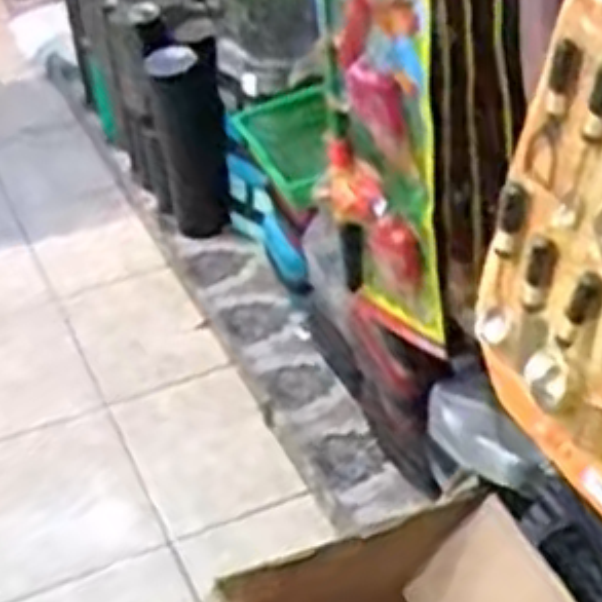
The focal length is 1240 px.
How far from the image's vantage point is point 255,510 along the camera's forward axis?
200.1 centimetres

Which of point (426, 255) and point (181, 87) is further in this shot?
point (181, 87)

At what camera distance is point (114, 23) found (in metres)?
2.394

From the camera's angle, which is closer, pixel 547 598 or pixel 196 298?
pixel 547 598

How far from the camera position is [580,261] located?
3.020 ft

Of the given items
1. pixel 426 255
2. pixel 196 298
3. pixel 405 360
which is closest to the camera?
pixel 426 255

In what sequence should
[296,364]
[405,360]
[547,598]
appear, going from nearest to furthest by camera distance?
1. [547,598]
2. [405,360]
3. [296,364]

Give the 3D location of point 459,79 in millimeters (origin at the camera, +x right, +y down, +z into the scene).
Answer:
(158, -220, 1235)

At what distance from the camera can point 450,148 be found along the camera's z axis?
1.286m

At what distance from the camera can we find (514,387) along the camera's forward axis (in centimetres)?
99.4

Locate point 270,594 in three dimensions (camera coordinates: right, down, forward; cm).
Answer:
(-2.8, 27.3, 114.9)

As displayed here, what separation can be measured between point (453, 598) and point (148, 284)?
4.643ft

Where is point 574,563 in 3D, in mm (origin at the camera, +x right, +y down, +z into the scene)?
(279, 269, 1241)

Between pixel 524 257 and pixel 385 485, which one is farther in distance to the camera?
pixel 385 485

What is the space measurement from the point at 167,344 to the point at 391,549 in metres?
1.322

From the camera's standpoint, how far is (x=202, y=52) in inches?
88.85

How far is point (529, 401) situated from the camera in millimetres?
977

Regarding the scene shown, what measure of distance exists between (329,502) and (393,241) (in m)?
0.668

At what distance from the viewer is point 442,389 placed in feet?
5.194

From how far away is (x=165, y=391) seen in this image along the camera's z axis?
7.346 feet

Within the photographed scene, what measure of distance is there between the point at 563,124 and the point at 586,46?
60mm

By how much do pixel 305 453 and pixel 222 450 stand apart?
0.149 m

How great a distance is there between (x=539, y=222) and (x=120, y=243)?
1695mm
